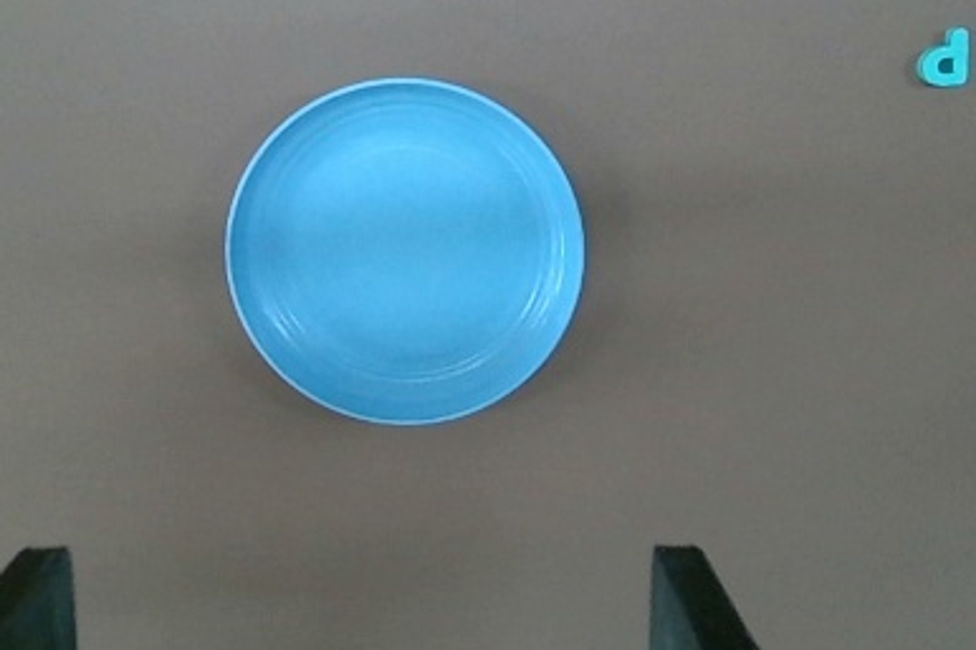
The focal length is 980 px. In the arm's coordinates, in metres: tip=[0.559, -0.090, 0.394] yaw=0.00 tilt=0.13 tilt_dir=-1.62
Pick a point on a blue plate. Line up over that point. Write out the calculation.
Blue plate: pixel (405, 226)
Going straight down, the gripper lands at: (413, 159)
Error right in the image ~ -0.005 m
Error up in the image ~ -0.039 m
Image right, in the arm's axes = (cos(yaw), sin(yaw)) = (cos(0.00), sin(0.00)) = (1.000, 0.000)
Image up, in the arm's axes = (-sin(yaw), cos(yaw)) = (0.000, 1.000)
Move = error right * image right + error up * image up = -0.005 * (1.000, 0.000) + (-0.039) * (0.000, 1.000) = (-0.005, -0.039) m
Goal = tip + move = (0.559, -0.090) + (-0.005, -0.039) = (0.554, -0.129) m
Length of the move = sqrt((-0.005)**2 + (-0.039)**2) = 0.039 m
Lined up before moving (within 0.02 m)? 0.039 >= 0.02, so no
